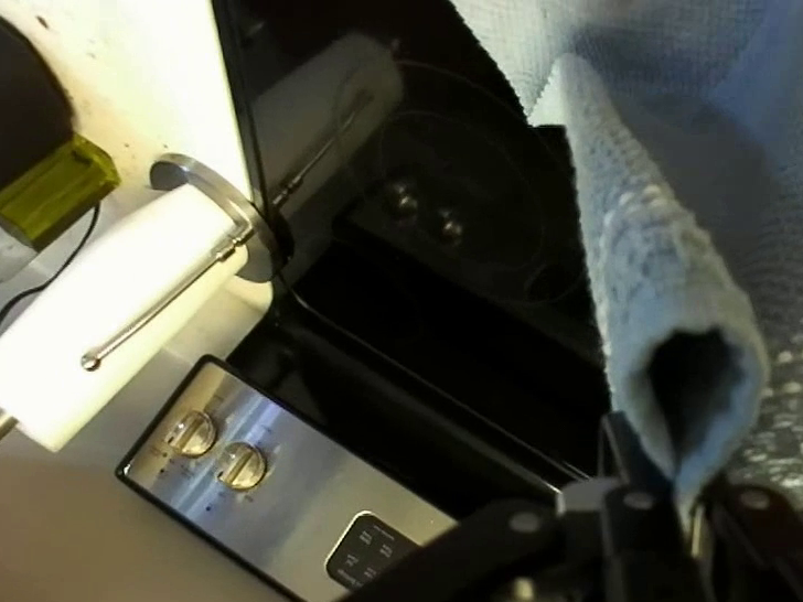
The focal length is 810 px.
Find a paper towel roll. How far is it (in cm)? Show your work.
Location: (27, 376)
Edges: (9, 413), (217, 205)
Size in the image = √((217 - 9)² + (413 - 205)²) = 294 px
True size ≈ 27.8 cm
Depth = focal length · true size / size in the image = 810 · 27.8 / 294 = 76.6 cm
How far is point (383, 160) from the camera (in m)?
0.657
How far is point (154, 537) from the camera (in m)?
0.909
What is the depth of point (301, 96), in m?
0.647
